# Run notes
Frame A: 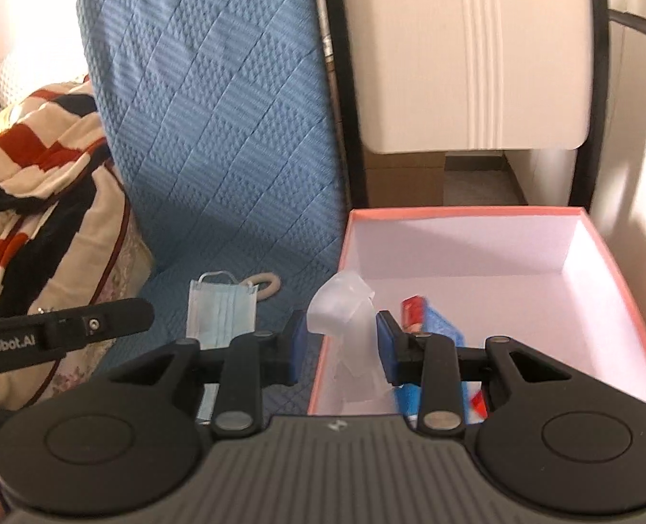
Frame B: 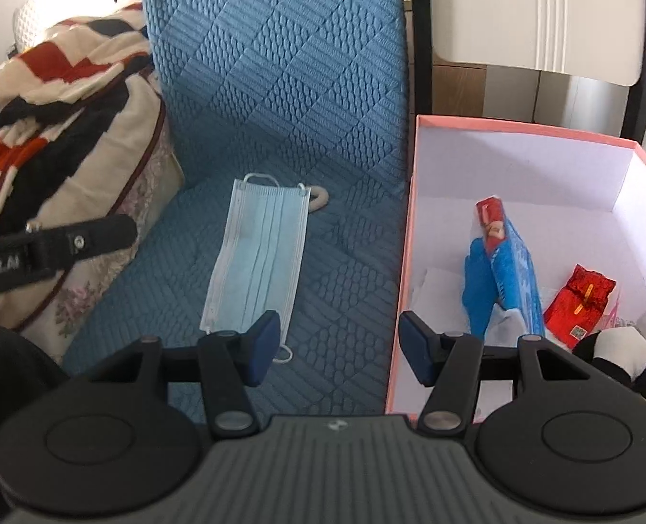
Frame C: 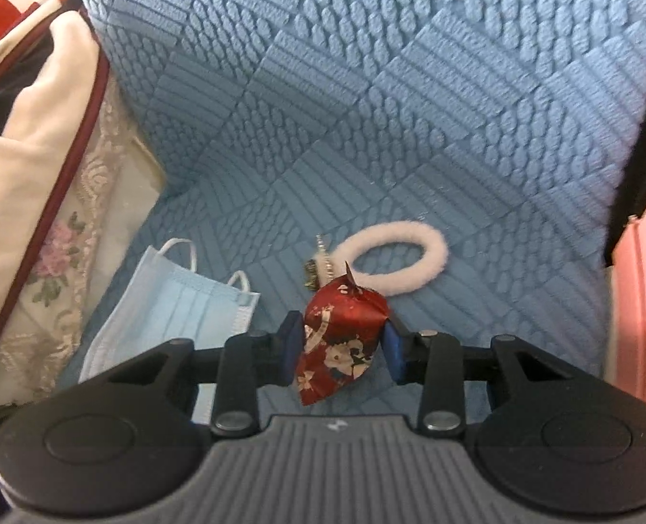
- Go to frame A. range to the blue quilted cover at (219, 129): 42.9 cm.
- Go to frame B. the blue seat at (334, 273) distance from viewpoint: 39.4 cm.
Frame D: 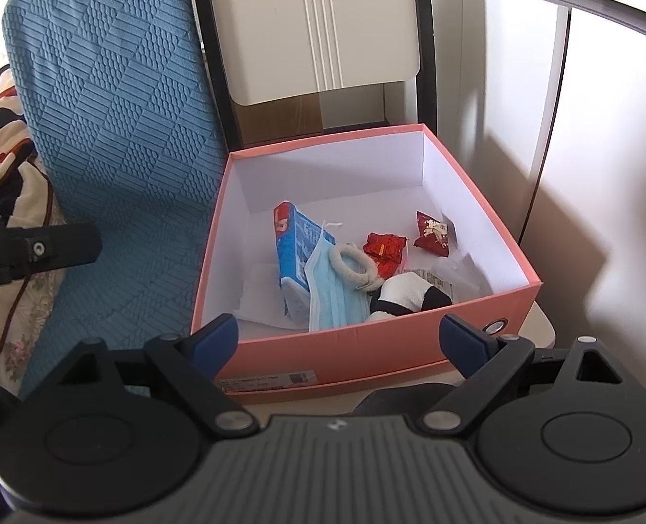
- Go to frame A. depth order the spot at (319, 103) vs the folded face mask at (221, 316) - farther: The folded face mask at (221, 316).
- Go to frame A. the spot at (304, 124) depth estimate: 39.6 cm.
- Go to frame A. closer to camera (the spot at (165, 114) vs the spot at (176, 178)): The spot at (165, 114).
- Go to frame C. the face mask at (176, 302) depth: 21.4 cm.
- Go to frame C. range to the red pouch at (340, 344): 13.8 cm.
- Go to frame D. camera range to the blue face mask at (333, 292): 41.0 cm.
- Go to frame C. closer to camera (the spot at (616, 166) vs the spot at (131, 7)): The spot at (616, 166).
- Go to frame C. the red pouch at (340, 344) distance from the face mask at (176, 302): 12.6 cm.
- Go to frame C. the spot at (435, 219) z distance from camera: 21.7 cm.
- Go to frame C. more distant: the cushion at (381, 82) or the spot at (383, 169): The spot at (383, 169).
